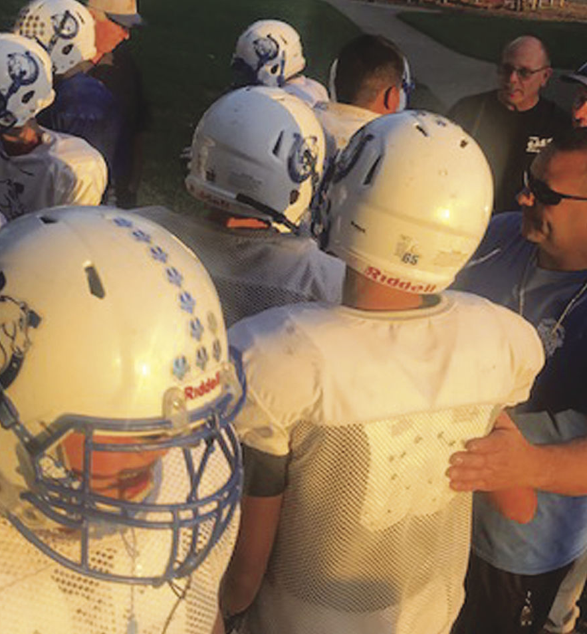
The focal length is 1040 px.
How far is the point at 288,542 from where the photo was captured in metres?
2.57

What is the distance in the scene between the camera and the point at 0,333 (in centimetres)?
172

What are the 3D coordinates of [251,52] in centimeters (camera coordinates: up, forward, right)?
(174, 688, -28)

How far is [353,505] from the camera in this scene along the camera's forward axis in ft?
8.19

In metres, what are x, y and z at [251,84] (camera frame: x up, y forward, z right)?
(1.59, 7.12, -0.29)

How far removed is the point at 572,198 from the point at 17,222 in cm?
214

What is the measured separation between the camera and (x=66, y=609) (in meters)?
1.66

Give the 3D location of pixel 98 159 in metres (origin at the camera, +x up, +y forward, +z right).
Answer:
(0.73, 4.80, -0.90)

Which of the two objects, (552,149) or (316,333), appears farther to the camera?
(552,149)

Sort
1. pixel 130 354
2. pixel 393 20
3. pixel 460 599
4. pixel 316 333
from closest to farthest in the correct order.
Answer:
pixel 130 354, pixel 316 333, pixel 460 599, pixel 393 20

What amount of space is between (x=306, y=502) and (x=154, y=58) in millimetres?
19296

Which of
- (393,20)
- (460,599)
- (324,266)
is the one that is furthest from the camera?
(393,20)

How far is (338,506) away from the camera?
98.2 inches

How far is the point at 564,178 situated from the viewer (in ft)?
11.3

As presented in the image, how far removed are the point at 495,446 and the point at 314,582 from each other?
56cm

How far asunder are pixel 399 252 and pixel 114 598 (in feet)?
3.71

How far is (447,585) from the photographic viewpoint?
9.28 ft

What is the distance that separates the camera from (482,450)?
2.58 metres

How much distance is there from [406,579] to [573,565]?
1683 millimetres

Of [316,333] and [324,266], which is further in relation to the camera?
[324,266]

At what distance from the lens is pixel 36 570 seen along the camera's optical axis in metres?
1.66

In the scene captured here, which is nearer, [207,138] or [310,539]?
[310,539]

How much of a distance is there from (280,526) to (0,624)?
1086mm
